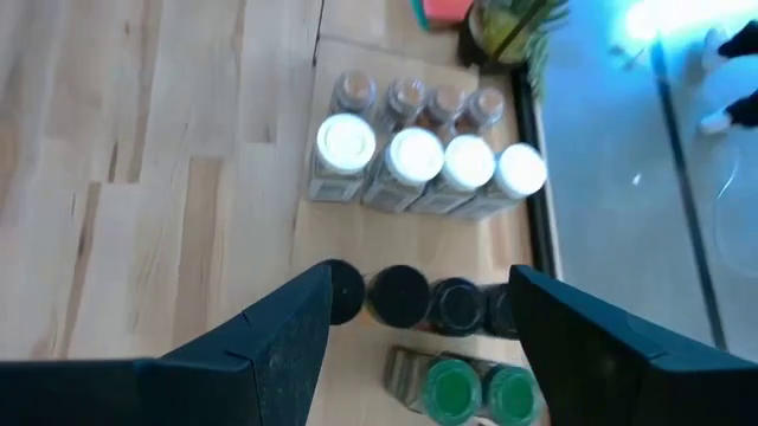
<question>Along the gripper's pointing direction, would the white-lidded jars at (x=413, y=159) lie beyond a 9.9 centimeters advance?</question>
<answer>Yes.</answer>
